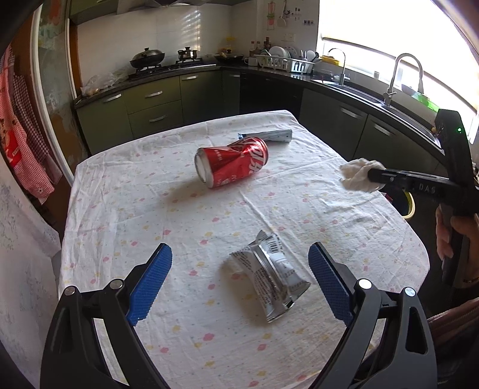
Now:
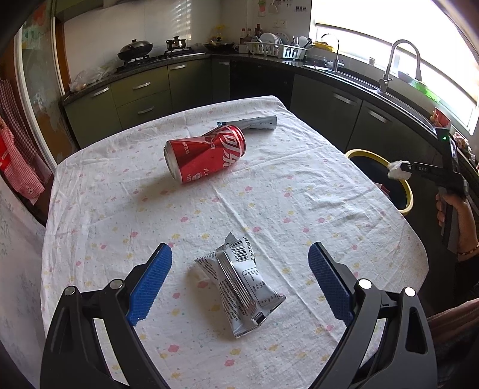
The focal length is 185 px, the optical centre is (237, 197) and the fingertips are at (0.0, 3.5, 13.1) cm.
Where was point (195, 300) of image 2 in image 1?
[230, 290]
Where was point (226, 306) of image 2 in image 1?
[261, 292]
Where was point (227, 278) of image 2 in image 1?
[262, 266]
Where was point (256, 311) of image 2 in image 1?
[286, 295]
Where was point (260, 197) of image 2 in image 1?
[282, 201]
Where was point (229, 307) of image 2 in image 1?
[264, 293]
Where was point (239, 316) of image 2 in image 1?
[272, 301]
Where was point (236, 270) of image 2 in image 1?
[270, 260]
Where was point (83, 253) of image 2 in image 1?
[111, 249]
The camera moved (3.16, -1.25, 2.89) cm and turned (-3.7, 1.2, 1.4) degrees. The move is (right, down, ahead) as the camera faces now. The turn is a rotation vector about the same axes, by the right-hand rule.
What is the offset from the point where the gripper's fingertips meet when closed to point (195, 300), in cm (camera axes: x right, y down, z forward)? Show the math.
Match in image 1: (230, 290)
Lens distortion: too large to triangulate
Estimated depth ≈ 15.8 cm
Right of the camera ≈ -4.1 cm
Down from the camera ≈ 10.1 cm
Offset = (right, down, depth) - fingertips = (-4.1, 10.1, 15.8) - (0.0, 3.5, 13.1) = (-4.1, 6.6, 2.7) cm
If I closed now, would that point be between the fingertips? no
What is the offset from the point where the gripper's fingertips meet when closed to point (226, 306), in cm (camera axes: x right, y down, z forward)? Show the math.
Match in image 1: (261, 292)
Lens distortion: too large to triangulate
Estimated depth ≈ 13.9 cm
Right of the camera ≈ -1.0 cm
Down from the camera ≈ 9.4 cm
Offset = (right, down, depth) - fingertips = (-1.0, 9.4, 13.9) - (0.0, 3.5, 13.1) = (-1.0, 5.9, 0.8) cm
If I closed now, would that point be between the fingertips? no
